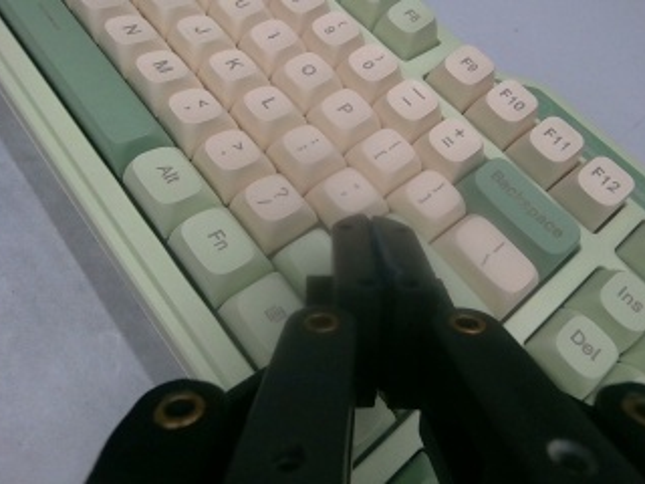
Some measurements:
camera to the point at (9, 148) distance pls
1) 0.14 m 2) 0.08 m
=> 1) 0.14 m
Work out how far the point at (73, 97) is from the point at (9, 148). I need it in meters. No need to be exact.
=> 0.04 m.
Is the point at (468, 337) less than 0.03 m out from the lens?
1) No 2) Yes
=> 1) No
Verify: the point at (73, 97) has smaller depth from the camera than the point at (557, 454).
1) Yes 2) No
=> 2) No
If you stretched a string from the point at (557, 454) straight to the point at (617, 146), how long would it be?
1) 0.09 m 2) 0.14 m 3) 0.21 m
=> 2) 0.14 m
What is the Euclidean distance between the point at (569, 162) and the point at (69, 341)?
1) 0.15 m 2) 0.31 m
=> 1) 0.15 m
